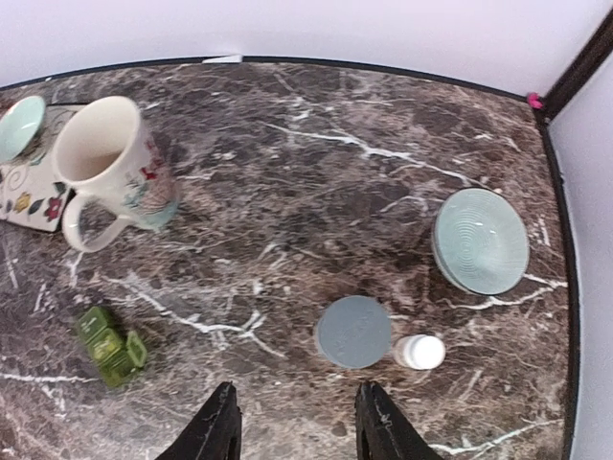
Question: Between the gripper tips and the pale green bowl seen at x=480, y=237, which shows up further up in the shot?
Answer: the pale green bowl seen at x=480, y=237

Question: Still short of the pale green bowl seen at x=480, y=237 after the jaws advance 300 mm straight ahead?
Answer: no

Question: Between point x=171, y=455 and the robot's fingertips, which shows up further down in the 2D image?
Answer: point x=171, y=455

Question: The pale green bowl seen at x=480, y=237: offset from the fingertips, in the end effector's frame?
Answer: 196 mm right, 56 mm down, 223 mm forward

